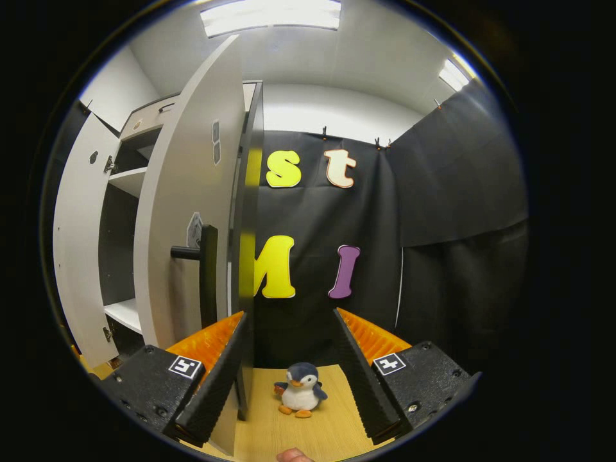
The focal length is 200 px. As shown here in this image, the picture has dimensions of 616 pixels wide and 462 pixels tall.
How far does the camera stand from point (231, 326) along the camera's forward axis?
0.116m

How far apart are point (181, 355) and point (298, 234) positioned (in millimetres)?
926

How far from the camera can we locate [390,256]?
1.086 meters

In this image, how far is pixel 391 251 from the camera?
109.3 cm

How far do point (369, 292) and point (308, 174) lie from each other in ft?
2.789

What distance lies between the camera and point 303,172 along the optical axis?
1.079m

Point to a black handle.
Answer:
(207, 275)

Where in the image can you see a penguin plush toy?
(299, 389)

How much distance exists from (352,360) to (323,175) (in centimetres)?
112.2

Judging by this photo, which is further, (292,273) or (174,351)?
(292,273)

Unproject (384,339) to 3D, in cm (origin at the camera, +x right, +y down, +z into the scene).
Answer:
(5.1, 7.4, 9.5)

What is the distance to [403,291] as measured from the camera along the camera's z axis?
1.006m

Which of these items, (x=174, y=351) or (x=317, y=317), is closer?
(x=174, y=351)

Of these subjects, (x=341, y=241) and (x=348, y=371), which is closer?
(x=348, y=371)

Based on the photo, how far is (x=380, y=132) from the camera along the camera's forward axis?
1262 mm

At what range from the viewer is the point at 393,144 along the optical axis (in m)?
1.154

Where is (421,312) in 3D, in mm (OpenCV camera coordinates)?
(653, 481, 822)

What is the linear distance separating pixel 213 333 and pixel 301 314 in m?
0.913

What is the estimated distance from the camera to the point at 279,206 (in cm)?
98.2
